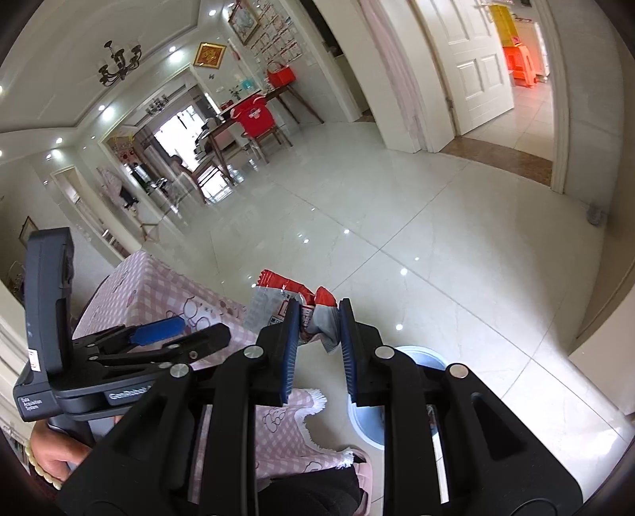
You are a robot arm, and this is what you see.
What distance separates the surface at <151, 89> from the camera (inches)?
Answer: 112.0 inches
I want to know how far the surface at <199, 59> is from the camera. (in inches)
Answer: 118.3 inches
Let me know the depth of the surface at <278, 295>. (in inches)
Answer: 5.7 inches
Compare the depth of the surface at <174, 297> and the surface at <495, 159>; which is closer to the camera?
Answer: the surface at <174, 297>
